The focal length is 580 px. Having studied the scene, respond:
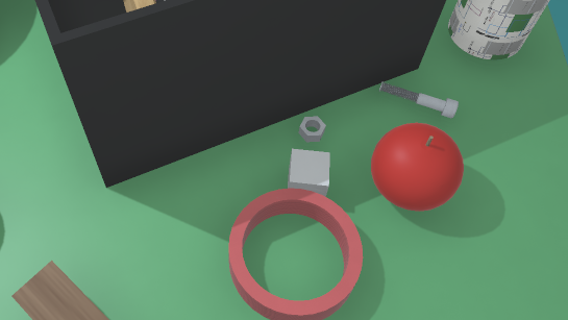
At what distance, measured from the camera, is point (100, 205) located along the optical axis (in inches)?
17.66

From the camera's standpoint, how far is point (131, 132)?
41.3cm

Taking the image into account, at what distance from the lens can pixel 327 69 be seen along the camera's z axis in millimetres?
470

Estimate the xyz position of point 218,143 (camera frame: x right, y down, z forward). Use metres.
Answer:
(-0.055, -0.014, 0.483)

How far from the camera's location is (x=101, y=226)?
440 mm

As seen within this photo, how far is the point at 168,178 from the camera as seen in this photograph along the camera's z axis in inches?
18.33

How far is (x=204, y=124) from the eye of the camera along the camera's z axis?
45.0 cm

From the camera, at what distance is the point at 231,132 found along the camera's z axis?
0.48 meters

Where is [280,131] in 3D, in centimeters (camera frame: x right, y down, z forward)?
(-0.3, -2.4, 49.7)

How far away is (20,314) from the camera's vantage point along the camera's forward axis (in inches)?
15.79

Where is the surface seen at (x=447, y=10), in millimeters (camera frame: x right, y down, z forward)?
(162, -149, 586)

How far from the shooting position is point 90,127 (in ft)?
1.27
